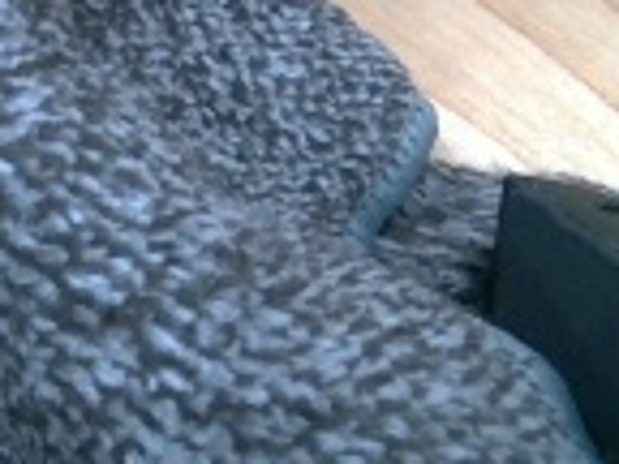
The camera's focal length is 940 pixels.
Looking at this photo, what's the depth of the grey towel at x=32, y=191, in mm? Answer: From where the picture was taken, the grey towel at x=32, y=191 is about 63 millimetres away.
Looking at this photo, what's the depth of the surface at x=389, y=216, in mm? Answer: From where the picture was taken, the surface at x=389, y=216 is about 100 millimetres away.
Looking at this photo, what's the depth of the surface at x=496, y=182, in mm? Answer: From where the picture was taken, the surface at x=496, y=182 is about 108 millimetres away.
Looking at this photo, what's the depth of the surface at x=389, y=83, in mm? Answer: From where the picture was taken, the surface at x=389, y=83 is about 99 millimetres away.
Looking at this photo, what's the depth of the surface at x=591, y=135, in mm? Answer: From where the picture was taken, the surface at x=591, y=135 is about 131 millimetres away.
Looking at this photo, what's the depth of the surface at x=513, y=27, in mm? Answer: From where the picture was taken, the surface at x=513, y=27 is about 138 millimetres away.
